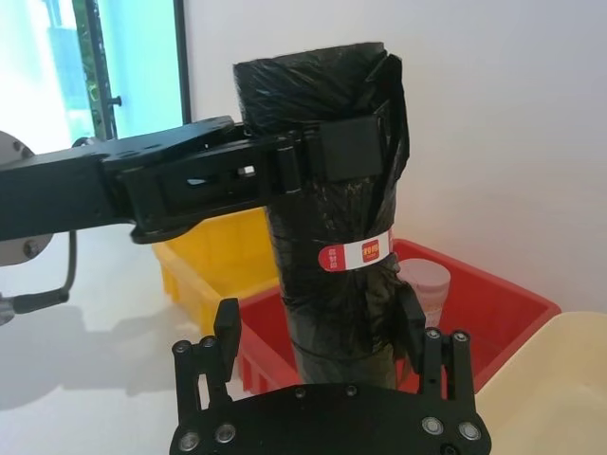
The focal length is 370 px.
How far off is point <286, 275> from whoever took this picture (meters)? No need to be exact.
0.14 meters
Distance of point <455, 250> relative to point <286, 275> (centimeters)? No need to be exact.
36 centimeters
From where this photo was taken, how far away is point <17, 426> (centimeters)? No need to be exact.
28 centimeters
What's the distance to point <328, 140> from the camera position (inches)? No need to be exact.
4 inches
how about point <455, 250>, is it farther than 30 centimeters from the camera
yes
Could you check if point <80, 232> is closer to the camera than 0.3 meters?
no
